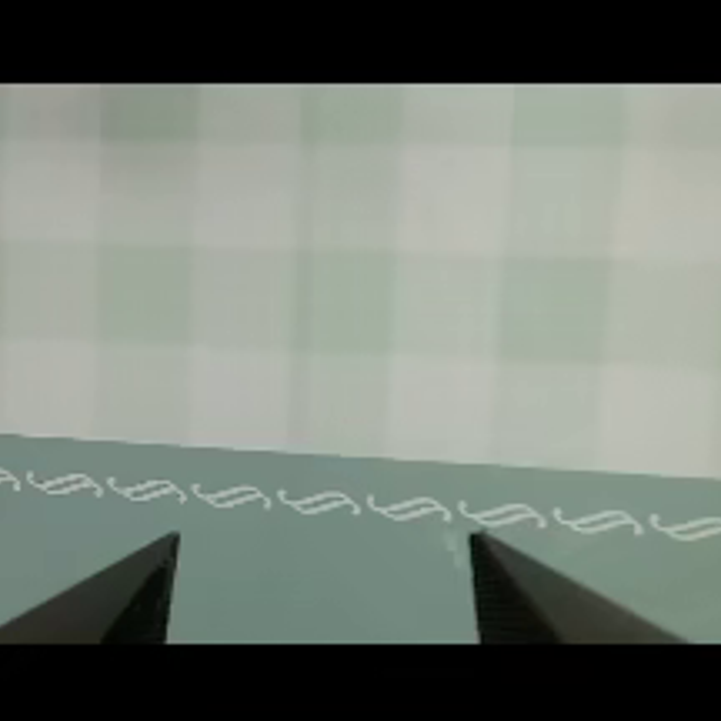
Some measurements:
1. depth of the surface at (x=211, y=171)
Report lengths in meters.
about 0.308 meters
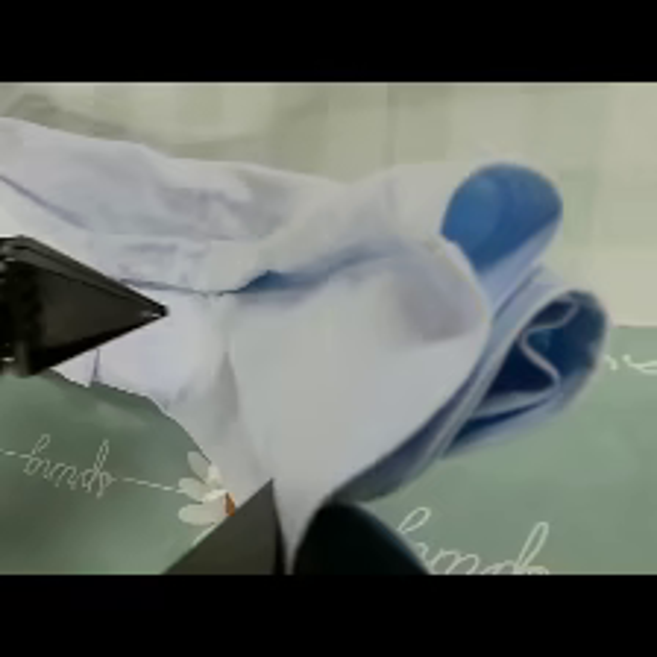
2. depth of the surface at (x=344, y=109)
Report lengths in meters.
about 0.403 meters
